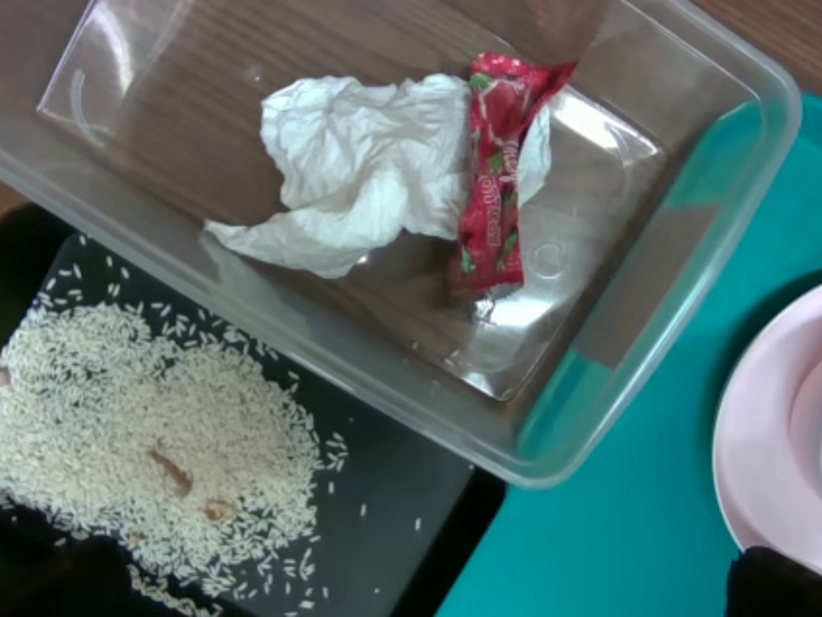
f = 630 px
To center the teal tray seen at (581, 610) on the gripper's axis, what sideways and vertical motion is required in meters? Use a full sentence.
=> The alignment correction needed for the teal tray seen at (581, 610) in the tool frame is 0.084 m right and 0.215 m down.
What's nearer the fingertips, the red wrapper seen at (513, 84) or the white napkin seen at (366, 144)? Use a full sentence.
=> Given the red wrapper and the white napkin, the closer one to the gripper is the white napkin.
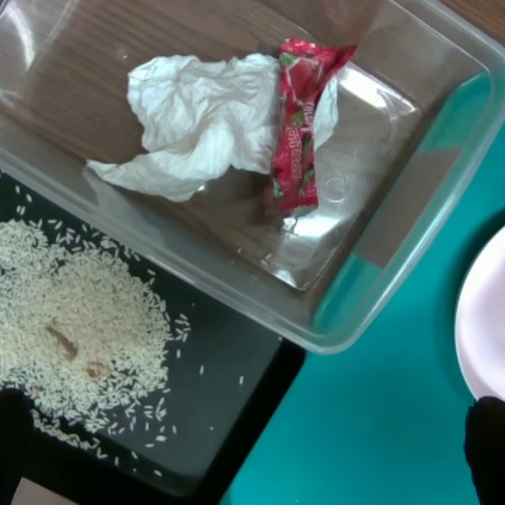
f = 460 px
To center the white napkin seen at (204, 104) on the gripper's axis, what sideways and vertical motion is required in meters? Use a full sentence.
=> The alignment correction needed for the white napkin in the tool frame is 0.029 m left and 0.032 m up.
